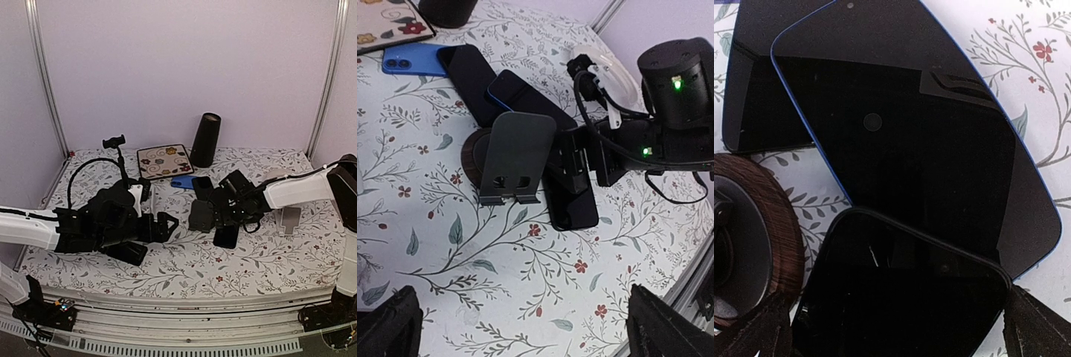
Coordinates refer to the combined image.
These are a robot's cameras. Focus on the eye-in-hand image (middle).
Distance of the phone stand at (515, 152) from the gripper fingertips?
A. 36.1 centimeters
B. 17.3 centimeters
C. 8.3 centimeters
B. 17.3 centimeters
